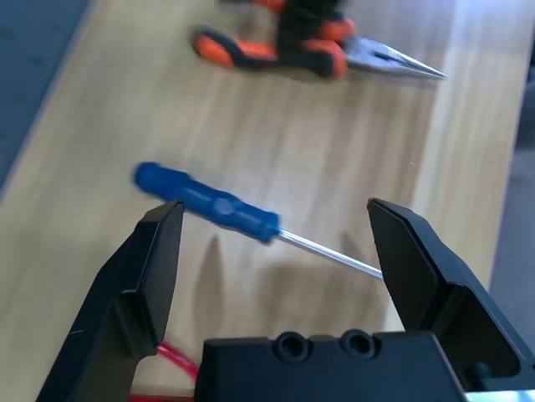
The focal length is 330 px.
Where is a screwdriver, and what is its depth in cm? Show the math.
Position in the image: (221, 208)
Endpoints: (135, 169), (378, 278)
Size in pixels = sqrt((378 - 135)^2 + (278 - 169)^2) = 266 px
Real size ≈ 14.8 cm
Distance = focal length * real size / size in pixels = 330 * 14.8 / 266 = 18.4 cm
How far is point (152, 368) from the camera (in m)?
0.188
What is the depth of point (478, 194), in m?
0.193
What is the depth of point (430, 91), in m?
0.203
